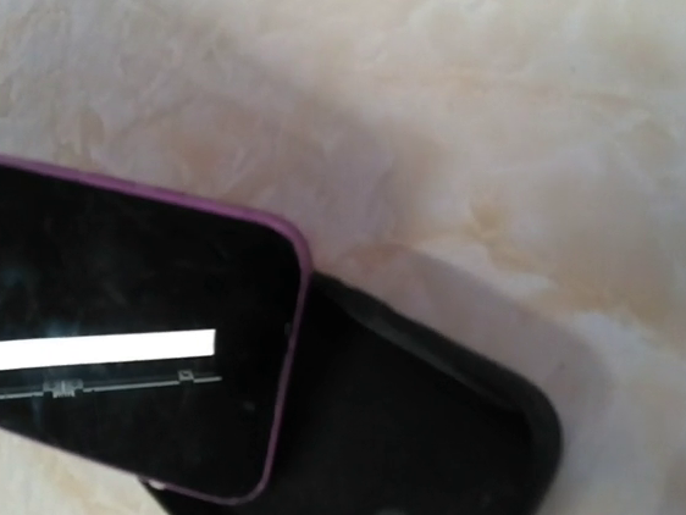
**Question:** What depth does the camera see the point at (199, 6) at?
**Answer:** Seen from the camera, the point at (199, 6) lies at a depth of 213 mm.

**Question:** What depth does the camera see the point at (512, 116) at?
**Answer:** Seen from the camera, the point at (512, 116) lies at a depth of 136 mm.

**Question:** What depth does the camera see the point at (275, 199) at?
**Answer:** Seen from the camera, the point at (275, 199) lies at a depth of 172 mm.

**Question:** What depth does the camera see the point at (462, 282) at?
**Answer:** Seen from the camera, the point at (462, 282) lies at a depth of 136 mm.

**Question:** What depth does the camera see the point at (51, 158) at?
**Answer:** Seen from the camera, the point at (51, 158) lies at a depth of 255 mm.

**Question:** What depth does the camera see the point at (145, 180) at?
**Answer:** Seen from the camera, the point at (145, 180) lies at a depth of 210 mm.

